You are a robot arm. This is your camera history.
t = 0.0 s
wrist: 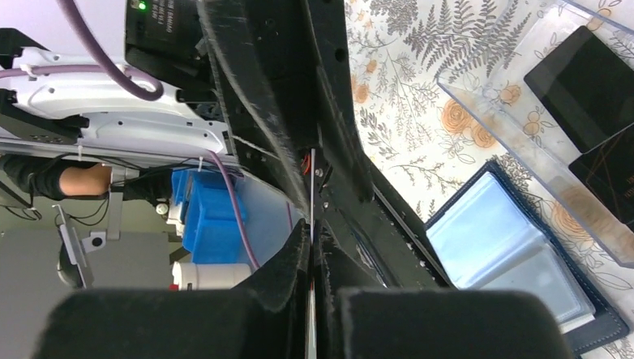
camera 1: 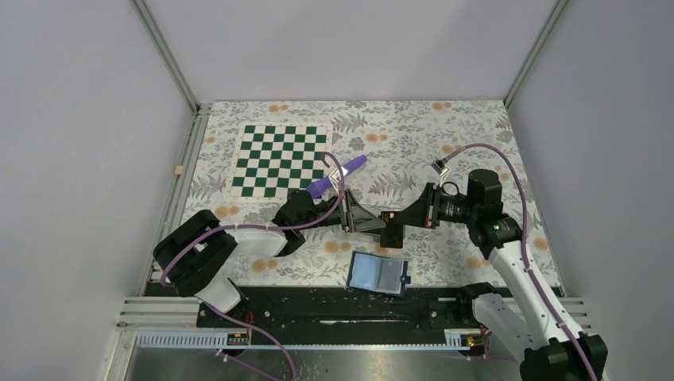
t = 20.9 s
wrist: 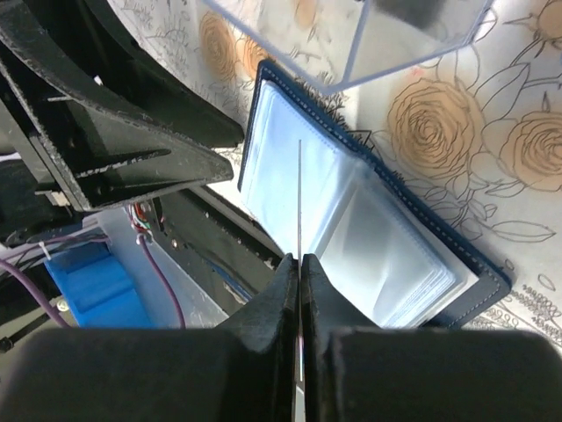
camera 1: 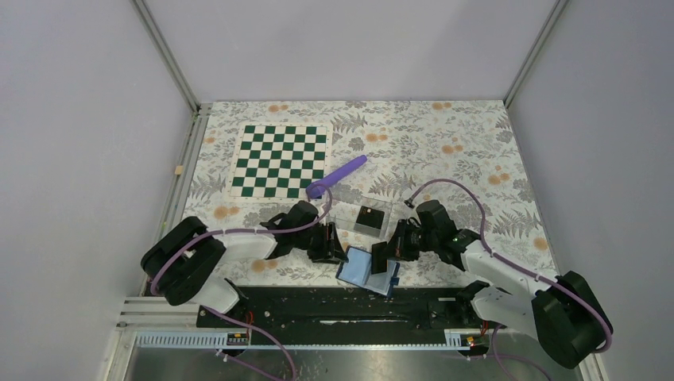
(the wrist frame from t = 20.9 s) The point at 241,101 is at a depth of 0.234 m.
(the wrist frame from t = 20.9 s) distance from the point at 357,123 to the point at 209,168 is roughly 0.086 m
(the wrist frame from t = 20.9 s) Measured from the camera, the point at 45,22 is 0.193 m away.
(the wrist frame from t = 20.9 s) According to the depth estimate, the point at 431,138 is 0.144 m from the camera.
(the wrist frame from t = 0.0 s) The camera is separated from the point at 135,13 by 0.239 m.
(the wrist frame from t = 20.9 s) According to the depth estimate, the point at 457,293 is 0.146 m from the camera.
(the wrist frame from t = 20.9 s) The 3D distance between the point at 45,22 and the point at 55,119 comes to 0.050 m.
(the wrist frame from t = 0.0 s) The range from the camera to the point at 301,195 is 0.175 m.
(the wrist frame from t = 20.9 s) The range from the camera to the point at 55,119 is 0.188 m.
